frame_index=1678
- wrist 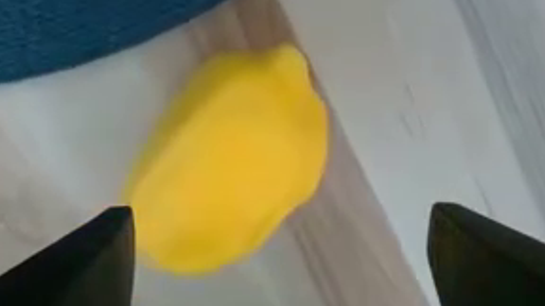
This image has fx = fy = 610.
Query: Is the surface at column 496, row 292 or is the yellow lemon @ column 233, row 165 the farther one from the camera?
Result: The yellow lemon @ column 233, row 165.
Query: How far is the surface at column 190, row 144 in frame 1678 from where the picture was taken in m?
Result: ~0.144 metres.
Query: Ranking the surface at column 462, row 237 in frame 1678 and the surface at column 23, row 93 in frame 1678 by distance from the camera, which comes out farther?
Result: The surface at column 23, row 93 in frame 1678.
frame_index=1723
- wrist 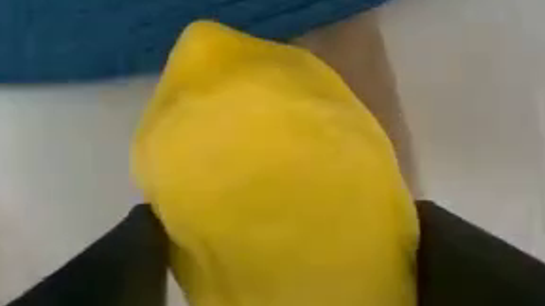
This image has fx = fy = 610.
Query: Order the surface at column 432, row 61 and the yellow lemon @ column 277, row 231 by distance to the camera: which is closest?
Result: The yellow lemon @ column 277, row 231.
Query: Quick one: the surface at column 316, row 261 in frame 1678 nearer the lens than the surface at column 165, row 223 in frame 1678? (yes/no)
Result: No.
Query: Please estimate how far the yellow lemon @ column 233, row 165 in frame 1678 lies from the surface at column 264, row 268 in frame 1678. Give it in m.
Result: ~0.071 metres.
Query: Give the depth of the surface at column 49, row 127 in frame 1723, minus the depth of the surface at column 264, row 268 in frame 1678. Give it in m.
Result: -0.074 metres.
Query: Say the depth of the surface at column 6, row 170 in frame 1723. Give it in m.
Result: ~0.137 metres.
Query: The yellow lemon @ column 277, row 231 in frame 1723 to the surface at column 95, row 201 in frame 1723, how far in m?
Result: ~0.058 metres.
